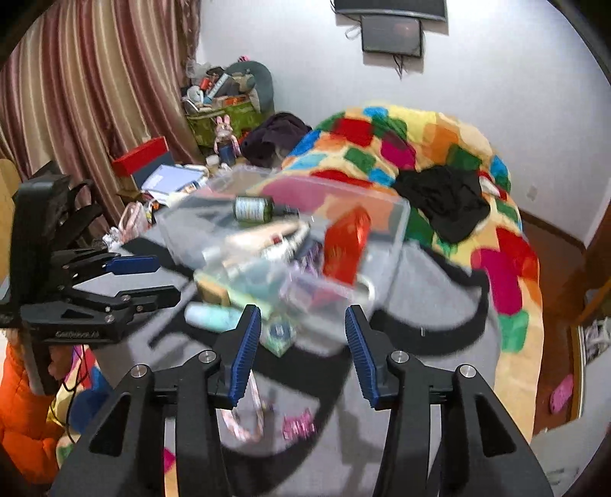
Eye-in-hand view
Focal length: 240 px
**Question:** Which is further off, the spot at pixel (x=303, y=202) or the spot at pixel (x=363, y=375)?
A) the spot at pixel (x=363, y=375) B) the spot at pixel (x=303, y=202)
**Answer:** B

**Question:** Roughly how much farther back than the spot at pixel (x=400, y=93) is the spot at pixel (x=217, y=60)?
A) 27.8 centimetres B) 16.4 centimetres
**Answer:** A

**Question:** In this photo, does the spot at pixel (x=257, y=293) lie less than 10 centimetres from the point the shot was taken from?
A) No B) Yes
**Answer:** A

**Question:** What distance separates the spot at pixel (x=396, y=240) from the camera?
A) 10.4 centimetres B) 5.3 centimetres C) 39.6 centimetres D) 20.3 centimetres
**Answer:** D

**Question:** How far into the scene is the spot at pixel (x=222, y=365), counting from the camera?
A) 65.0 centimetres B) 31.2 centimetres C) 7.2 centimetres D) 15.0 centimetres
**Answer:** C

**Question:** Distance between the spot at pixel (x=400, y=93) and the spot at pixel (x=396, y=240) please
A) 271.6 centimetres B) 161.6 centimetres
**Answer:** B

**Question:** dist the spot at pixel (x=257, y=293) to the spot at pixel (x=363, y=375)?
A) 16.0 centimetres B) 26.5 centimetres
**Answer:** A

